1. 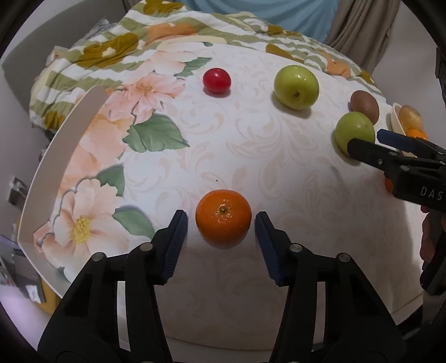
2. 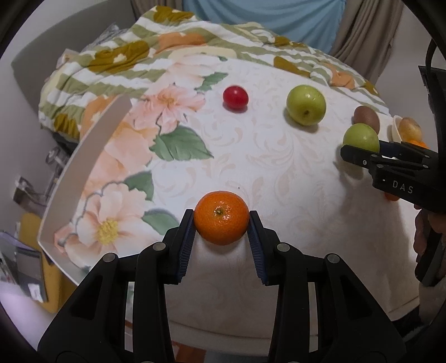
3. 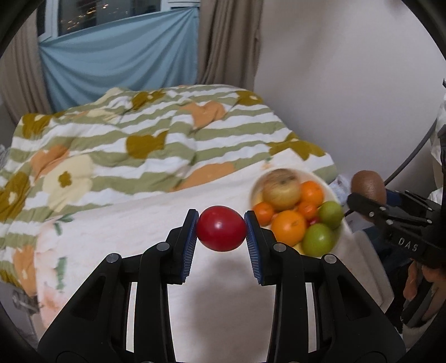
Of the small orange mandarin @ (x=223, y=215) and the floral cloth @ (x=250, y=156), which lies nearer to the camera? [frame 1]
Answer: That's the small orange mandarin.
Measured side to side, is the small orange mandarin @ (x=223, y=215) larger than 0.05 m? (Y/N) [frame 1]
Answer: N
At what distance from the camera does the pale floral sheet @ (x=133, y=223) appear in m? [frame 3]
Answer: Roughly 0.257 m from the viewpoint.
